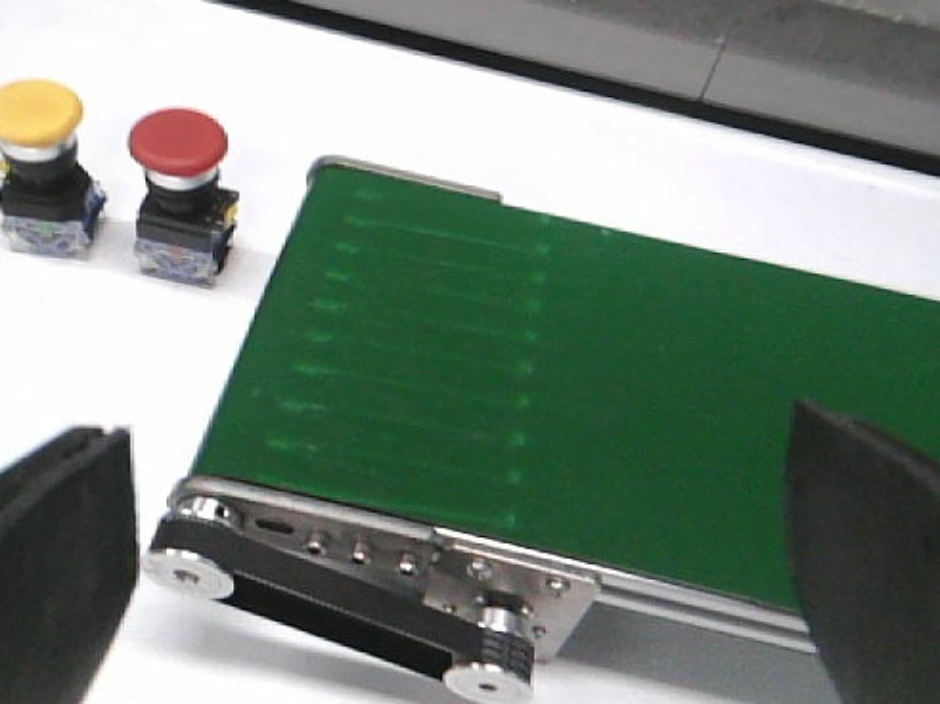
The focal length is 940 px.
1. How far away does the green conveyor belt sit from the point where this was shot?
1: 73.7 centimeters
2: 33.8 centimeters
2: 33.8 centimeters
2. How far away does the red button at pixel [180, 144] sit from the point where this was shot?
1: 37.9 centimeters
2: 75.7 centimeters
1: 37.9 centimeters
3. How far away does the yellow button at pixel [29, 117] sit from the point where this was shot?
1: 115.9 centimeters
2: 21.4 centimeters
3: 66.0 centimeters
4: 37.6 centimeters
4: 37.6 centimeters
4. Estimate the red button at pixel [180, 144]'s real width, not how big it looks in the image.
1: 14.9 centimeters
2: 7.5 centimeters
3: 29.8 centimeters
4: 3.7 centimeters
4: 3.7 centimeters
